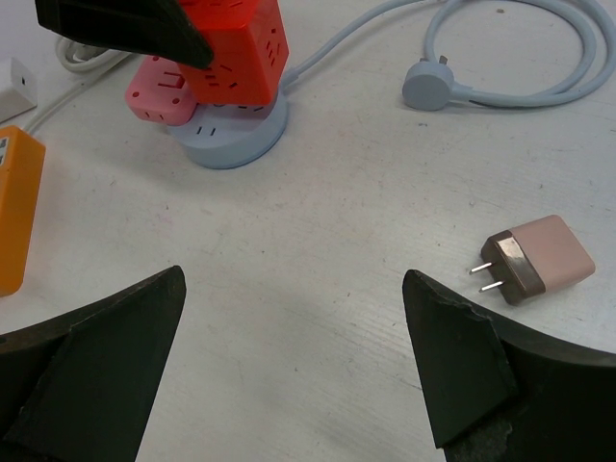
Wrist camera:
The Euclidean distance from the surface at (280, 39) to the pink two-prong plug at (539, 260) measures 8.5 in.
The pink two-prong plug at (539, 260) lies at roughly 8.3 in from the camera.
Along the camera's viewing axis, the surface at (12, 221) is 12.4 in out.
